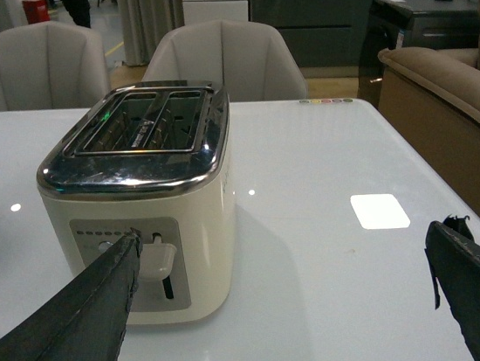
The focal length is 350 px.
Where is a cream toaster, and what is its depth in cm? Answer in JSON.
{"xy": [144, 204], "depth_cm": 25.4}
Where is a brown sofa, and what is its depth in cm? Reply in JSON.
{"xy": [458, 90], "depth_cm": 123.7}
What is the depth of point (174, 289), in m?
0.30
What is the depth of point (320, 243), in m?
0.46
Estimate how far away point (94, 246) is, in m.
0.27
